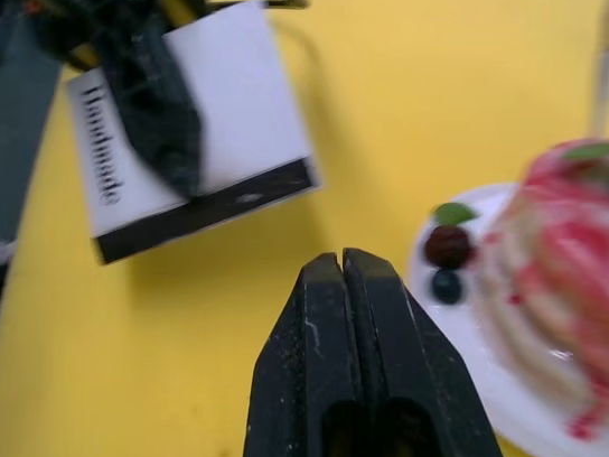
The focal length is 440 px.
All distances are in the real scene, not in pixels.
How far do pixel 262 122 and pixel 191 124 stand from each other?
0.024 m

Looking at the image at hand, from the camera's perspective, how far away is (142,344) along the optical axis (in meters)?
0.168

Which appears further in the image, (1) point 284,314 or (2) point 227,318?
(2) point 227,318

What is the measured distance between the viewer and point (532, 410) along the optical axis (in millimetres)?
150

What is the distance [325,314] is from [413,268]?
122mm

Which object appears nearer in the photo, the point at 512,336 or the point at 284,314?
the point at 284,314

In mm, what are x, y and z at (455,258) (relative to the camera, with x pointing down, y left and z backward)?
(12, -61, -176)

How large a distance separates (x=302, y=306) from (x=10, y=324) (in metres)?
0.153

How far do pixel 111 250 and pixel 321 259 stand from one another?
0.100 metres

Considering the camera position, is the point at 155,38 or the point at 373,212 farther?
the point at 373,212

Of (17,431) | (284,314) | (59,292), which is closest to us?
(284,314)

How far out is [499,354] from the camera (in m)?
0.158

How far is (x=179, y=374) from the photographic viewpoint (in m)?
0.162

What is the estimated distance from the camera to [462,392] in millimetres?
62

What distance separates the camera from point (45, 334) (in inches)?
6.65

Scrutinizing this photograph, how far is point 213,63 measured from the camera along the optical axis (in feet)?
0.513

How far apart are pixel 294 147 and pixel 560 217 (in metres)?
0.087

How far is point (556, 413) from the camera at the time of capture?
0.148m

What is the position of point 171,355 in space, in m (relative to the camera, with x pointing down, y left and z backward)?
(0.048, 0.050, -0.166)

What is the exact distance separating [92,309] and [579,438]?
0.603 ft

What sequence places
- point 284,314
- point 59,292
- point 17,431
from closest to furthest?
point 284,314 → point 17,431 → point 59,292

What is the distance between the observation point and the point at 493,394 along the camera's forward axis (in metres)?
0.154

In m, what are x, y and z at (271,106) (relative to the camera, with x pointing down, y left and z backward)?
(-0.043, 0.012, -0.154)
